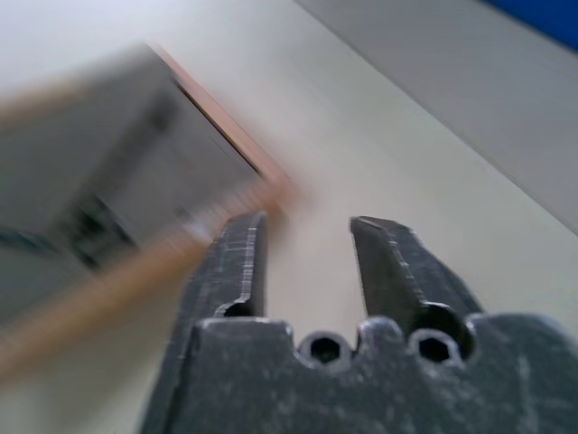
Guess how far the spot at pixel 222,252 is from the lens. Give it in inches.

About 2.9 inches.

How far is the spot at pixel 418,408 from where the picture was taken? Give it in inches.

About 1.9 inches.

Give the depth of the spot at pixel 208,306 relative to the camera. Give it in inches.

About 2.4 inches.

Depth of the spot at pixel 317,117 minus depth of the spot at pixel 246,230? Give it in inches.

About 5.9 inches.

